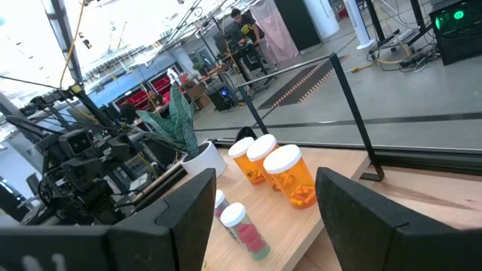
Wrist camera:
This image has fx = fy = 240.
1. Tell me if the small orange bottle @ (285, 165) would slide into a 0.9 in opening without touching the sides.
no
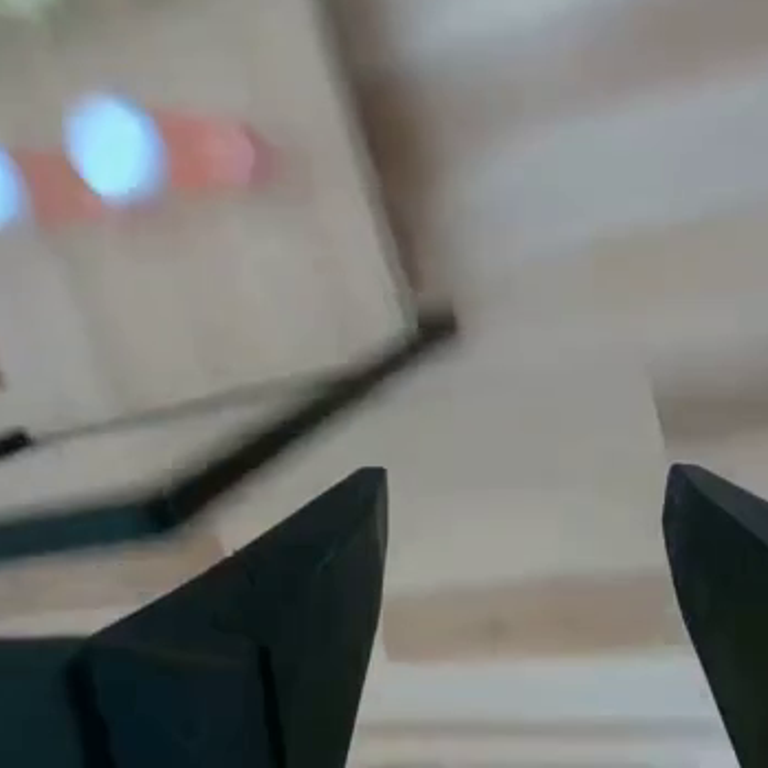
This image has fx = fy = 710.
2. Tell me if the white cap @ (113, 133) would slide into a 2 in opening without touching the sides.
yes
